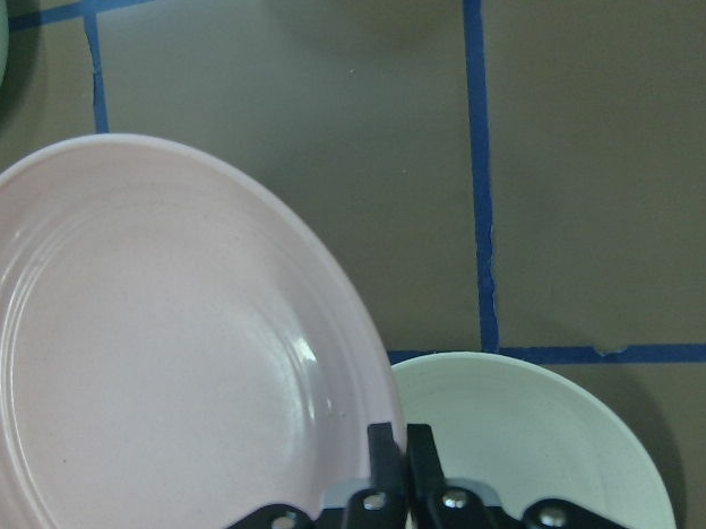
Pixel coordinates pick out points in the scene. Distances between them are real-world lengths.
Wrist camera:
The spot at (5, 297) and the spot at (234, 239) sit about 10.2 cm from each other.
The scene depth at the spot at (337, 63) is 31.0 cm.
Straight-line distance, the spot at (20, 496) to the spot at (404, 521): 17.0 cm.
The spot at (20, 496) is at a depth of 20.1 cm.
